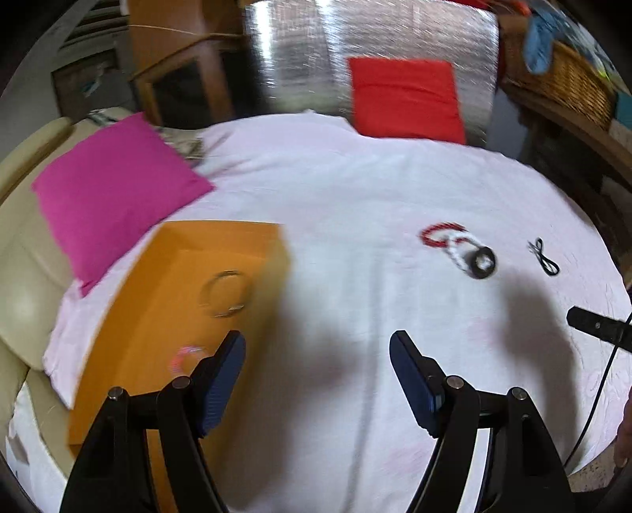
**Question:** Distance of the open orange box near (166, 300) from the lens? [meters] Roughly is fine.
**Answer:** 0.28 m

**Question:** quick check: the pale pink cloth near (356, 190) or the red cushion near (407, 99) closer to cam?
**Answer:** the pale pink cloth

**Question:** Determine whether the spot at pixel (259, 106) is positioned at a distance of less than 2 m from the camera.
**Answer:** yes

**Question:** What depth would a depth sensor at the camera report for the spot at pixel (332, 397)? [meters] Roughly is fine.
**Answer:** 0.19 m

**Question:** Looking at this photo, what's the depth of the magenta cushion near (115, 190)? [meters] Roughly is fine.
**Answer:** 0.35 m

**Question:** I'm trying to figure out how much farther back the spot at pixel (202, 277) is than the spot at pixel (272, 362). Any idea? [meters] Roughly is fine.
**Answer:** 0.07 m

**Question:** The magenta cushion near (115, 190) from the open orange box near (166, 300), distance? [meters] Roughly is fine.
**Answer:** 0.30 m

